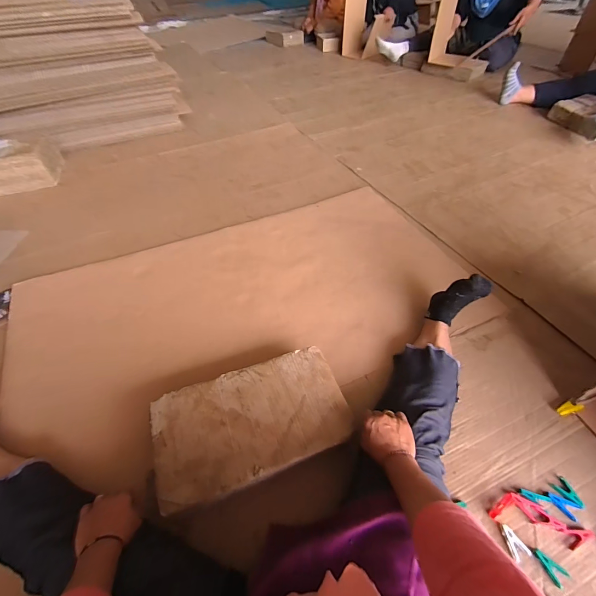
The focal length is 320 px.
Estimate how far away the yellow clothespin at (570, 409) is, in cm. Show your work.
Edges: (556, 411), (584, 404)
Actual size ~ 6.4 cm
Apparent size = sqrt((584 - 556)**2 + (411 - 404)**2) = 29 px
Distance from the camera = focal length * actual size / apparent size = 320 * 6.4 / 29 = 70.6 cm
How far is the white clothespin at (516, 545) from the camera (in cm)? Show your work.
Edges: (501, 523), (530, 556)
Actual size ~ 8.0 cm
Apparent size = sqrt((530 - 501)**2 + (556 - 523)**2) = 44 px
Distance from the camera = focal length * actual size / apparent size = 320 * 8.0 / 44 = 58.2 cm
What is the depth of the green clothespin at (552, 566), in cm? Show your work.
Edges: (531, 549), (562, 588)
Actual size ~ 8.6 cm
Apparent size = sqrt((562 - 531)**2 + (588 - 549)**2) = 50 px
Distance from the camera = focal length * actual size / apparent size = 320 * 8.6 / 50 = 55.0 cm
